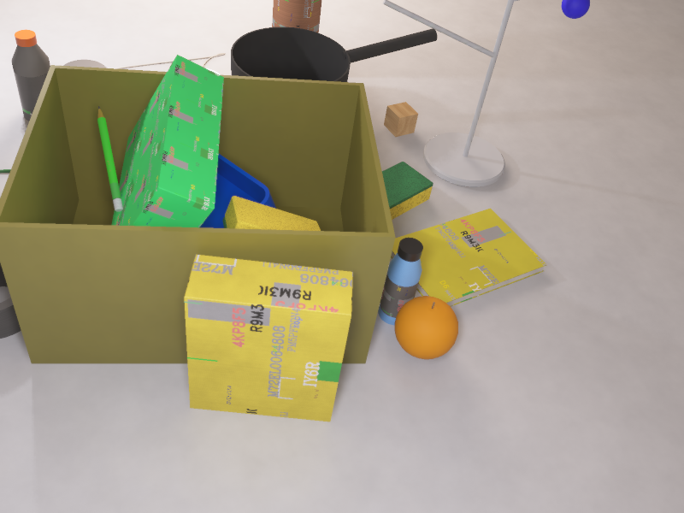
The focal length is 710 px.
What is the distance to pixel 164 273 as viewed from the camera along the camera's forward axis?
75.4 centimetres

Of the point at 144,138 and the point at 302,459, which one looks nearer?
the point at 302,459

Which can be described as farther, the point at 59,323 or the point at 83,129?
the point at 83,129

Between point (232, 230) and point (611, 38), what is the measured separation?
4.170 feet

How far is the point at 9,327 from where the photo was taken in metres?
0.856

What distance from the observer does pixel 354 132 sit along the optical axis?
98.6 centimetres

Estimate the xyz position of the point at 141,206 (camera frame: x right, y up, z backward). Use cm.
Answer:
(-21.0, 5.2, -74.7)

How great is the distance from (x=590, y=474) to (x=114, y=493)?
530mm

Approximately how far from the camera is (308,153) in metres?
1.023

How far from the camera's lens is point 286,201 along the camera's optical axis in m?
1.083

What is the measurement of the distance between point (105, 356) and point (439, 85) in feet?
2.840

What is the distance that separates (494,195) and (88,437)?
0.725 meters

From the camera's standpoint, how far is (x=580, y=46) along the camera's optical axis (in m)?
1.600

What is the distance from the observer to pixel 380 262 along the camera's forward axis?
77.1cm

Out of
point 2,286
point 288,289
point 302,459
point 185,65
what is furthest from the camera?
point 2,286

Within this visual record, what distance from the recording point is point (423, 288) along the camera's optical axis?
3.235 feet

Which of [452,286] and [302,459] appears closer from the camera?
[302,459]

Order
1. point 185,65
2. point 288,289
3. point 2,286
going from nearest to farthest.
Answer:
point 288,289 → point 185,65 → point 2,286

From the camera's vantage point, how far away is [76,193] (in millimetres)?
1028

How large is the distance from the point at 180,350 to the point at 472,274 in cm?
42.2

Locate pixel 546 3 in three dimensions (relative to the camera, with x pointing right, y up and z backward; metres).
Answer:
(0.500, 0.617, -1.742)

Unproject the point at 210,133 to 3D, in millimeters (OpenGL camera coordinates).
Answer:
(-148, 139, -806)

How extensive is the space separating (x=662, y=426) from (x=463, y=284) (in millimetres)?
307
